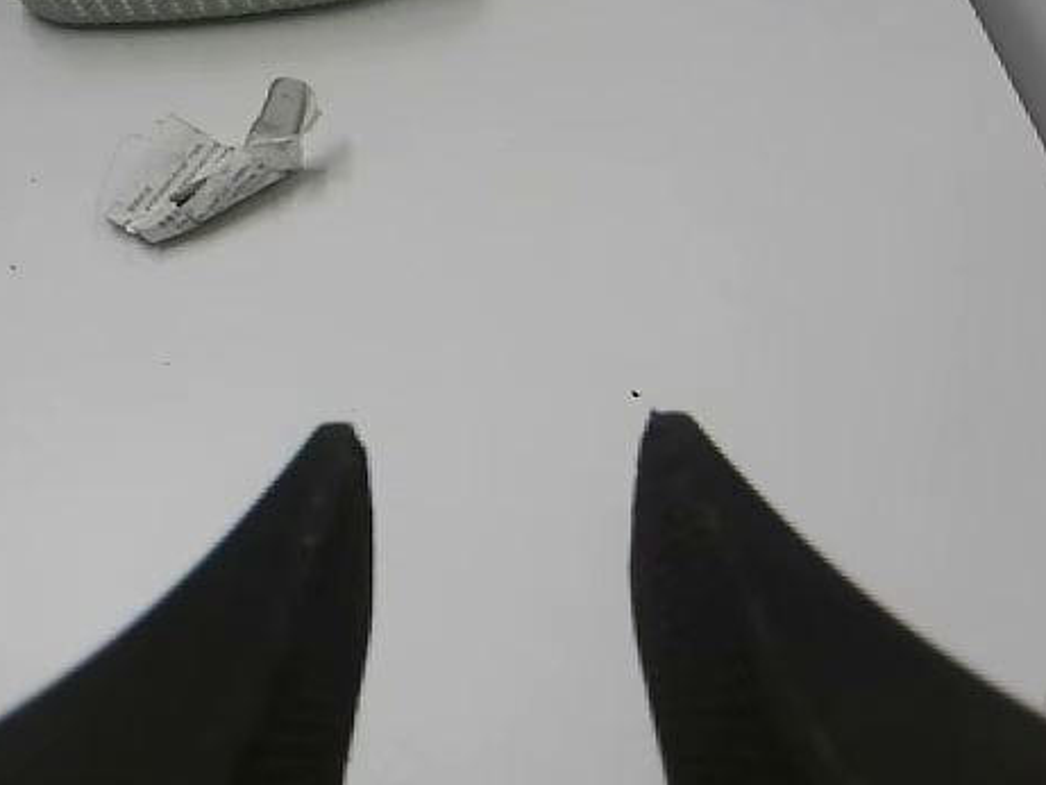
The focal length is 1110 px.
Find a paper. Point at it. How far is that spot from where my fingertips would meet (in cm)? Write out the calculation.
Where the fingertips would meet: at (508, 508), depth ≈ 12.1 cm
Paper: at (184, 178), depth ≈ 43.3 cm
Ahead = object depth − fingertip depth = 43.3 − 12.1 = 31.2 cm
Right of the fingertips ≈ -12.8 cm
Down from the fingertips ≈ -6.3 cm
Distance = √(ahead² + right² + down²) = √(31.2² + (-12.8)² + (-6.3)²) = 34.3 cm
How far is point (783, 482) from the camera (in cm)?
37.1
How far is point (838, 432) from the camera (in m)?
0.384
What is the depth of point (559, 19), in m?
0.518
